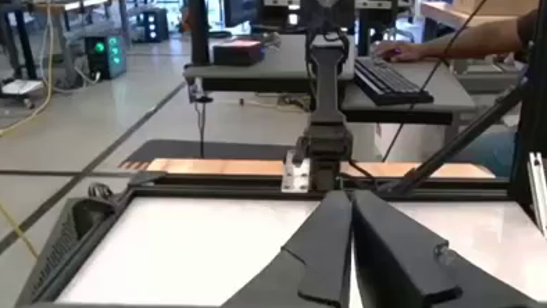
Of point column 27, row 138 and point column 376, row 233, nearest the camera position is point column 376, row 233.
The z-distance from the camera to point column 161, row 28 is 5.31 m.
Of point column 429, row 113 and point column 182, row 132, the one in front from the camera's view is point column 429, row 113.
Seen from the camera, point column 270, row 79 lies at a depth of 1.20 m.
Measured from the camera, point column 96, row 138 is 3.42 m away.
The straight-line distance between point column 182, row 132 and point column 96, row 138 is 0.63 m.
